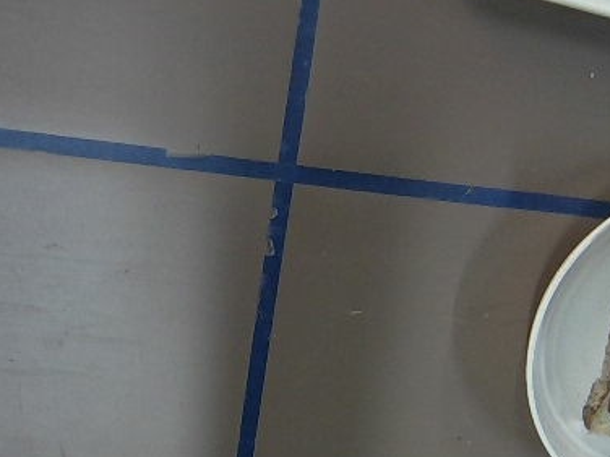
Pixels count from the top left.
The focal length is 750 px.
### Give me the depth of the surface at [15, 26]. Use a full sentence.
The surface at [15, 26] lies at roughly 0.368 meters from the camera.

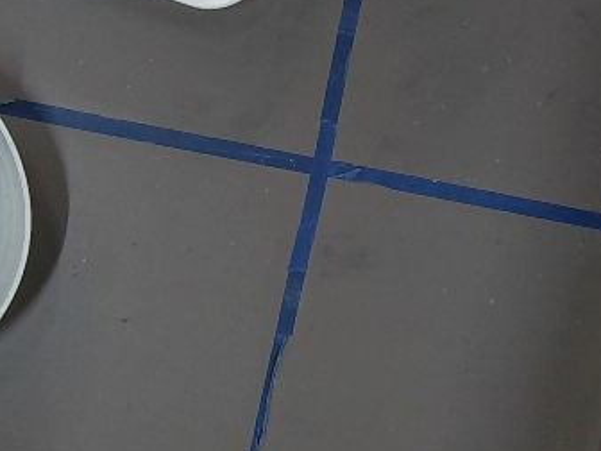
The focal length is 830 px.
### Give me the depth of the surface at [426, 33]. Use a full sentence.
The surface at [426, 33] lies at roughly 0.471 meters from the camera.

